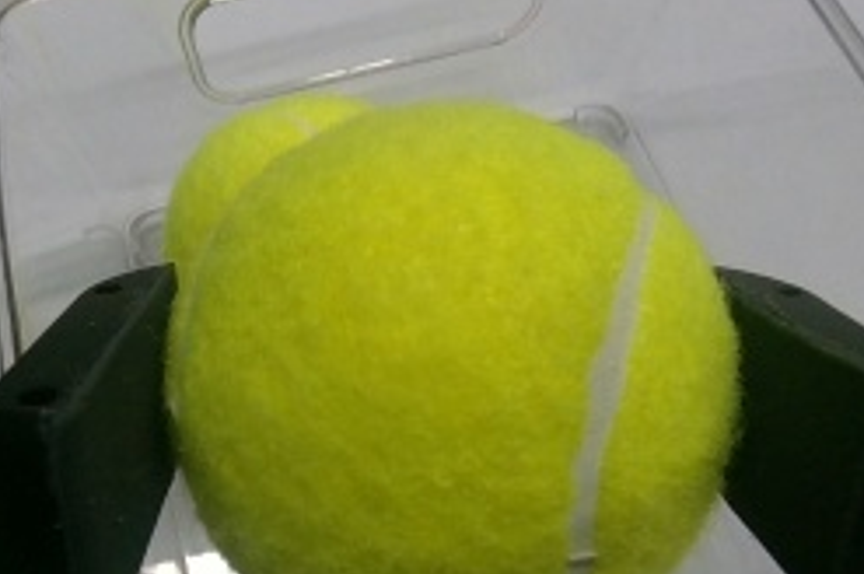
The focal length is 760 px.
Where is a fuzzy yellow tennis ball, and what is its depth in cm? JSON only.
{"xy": [452, 362], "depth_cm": 7.6}
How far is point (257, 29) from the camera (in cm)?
24.6
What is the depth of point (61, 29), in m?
0.25
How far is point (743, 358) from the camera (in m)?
0.10
